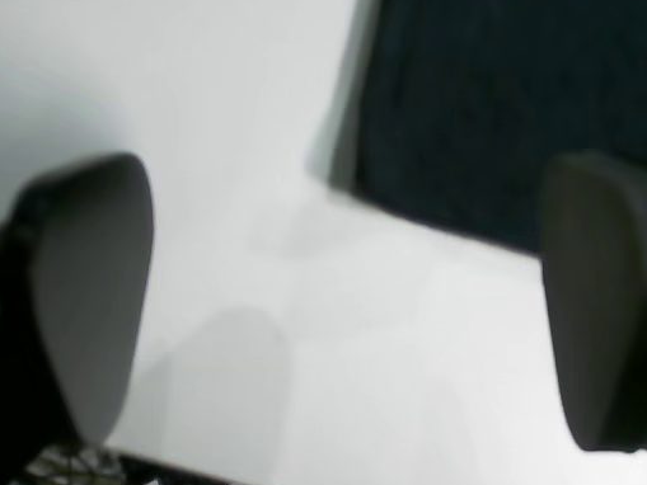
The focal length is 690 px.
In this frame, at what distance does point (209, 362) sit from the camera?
0.563ft

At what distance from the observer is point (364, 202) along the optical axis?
186mm

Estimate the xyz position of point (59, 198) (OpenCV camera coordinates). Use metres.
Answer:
(-0.031, -0.005, 0.083)

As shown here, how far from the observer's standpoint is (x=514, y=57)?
204 millimetres

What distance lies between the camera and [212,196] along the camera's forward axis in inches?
6.99

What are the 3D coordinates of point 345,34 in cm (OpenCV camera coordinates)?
(0.6, -5.9, 19.2)

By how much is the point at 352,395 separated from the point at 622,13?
15.0 cm

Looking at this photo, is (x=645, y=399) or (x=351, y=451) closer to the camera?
(x=645, y=399)

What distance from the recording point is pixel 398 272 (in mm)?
186

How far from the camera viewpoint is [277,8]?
190 millimetres

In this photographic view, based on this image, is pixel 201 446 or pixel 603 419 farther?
pixel 201 446

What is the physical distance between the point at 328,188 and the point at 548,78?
79 millimetres

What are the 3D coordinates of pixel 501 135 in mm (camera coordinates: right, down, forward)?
(52, -32, 199)

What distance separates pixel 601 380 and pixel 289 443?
103 millimetres

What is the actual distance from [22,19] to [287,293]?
9.6 centimetres

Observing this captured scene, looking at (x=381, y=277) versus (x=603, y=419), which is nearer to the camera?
(x=603, y=419)

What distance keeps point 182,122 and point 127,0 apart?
3.6 centimetres

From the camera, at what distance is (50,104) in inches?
6.80

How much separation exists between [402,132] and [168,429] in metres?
0.098

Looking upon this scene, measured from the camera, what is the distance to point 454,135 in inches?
7.67

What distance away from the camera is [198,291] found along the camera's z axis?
0.569 feet
